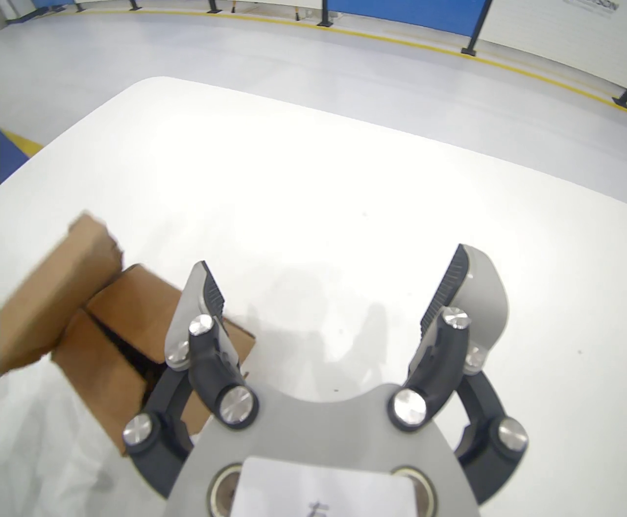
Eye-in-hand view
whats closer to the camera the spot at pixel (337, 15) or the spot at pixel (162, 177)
the spot at pixel (162, 177)
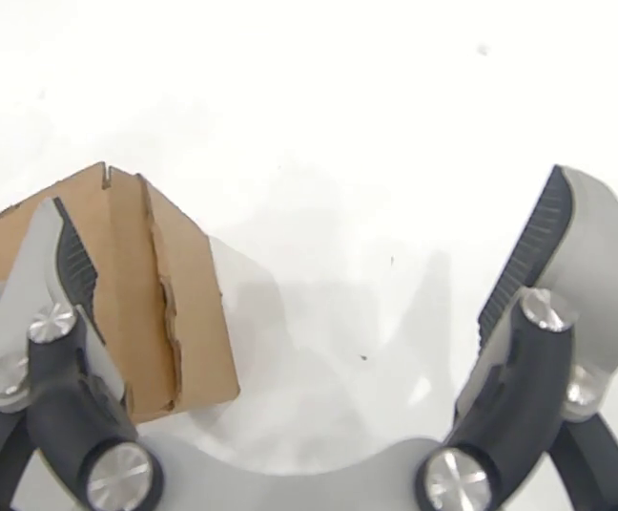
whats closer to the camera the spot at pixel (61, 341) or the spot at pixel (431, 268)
the spot at pixel (61, 341)
